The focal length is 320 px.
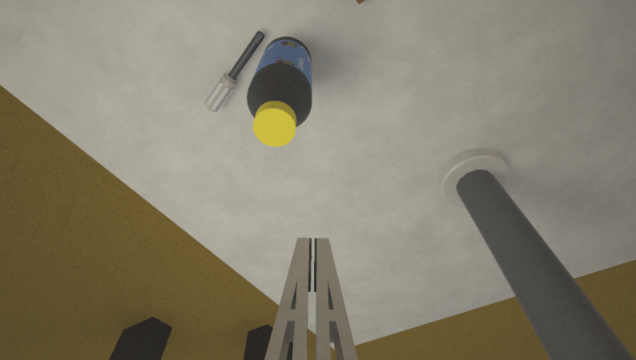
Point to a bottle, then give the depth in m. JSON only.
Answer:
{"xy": [280, 91], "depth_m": 0.234}

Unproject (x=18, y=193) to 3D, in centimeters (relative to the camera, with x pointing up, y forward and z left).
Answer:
(-5.4, 127.0, 121.3)

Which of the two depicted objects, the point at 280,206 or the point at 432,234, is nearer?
the point at 280,206

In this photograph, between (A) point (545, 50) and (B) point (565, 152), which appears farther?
(B) point (565, 152)

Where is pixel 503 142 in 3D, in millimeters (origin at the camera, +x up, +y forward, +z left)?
(49, 413, -240)

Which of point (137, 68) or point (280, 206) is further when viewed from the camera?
point (280, 206)

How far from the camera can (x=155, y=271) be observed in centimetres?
158.0

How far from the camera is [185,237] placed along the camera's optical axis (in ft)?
4.715

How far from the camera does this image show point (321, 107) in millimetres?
380

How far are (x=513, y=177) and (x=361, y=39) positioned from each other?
0.293m

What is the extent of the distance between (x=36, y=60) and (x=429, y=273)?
2.074 ft

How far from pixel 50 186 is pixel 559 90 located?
5.288ft

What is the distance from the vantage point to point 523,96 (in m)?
0.377

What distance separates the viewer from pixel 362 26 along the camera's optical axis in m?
0.328

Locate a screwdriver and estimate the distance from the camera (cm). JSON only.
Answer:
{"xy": [230, 78], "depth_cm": 34.2}

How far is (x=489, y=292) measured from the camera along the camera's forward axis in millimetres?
612

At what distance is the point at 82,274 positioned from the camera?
158.1 centimetres

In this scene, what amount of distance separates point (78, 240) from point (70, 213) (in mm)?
174

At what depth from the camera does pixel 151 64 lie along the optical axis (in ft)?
1.136
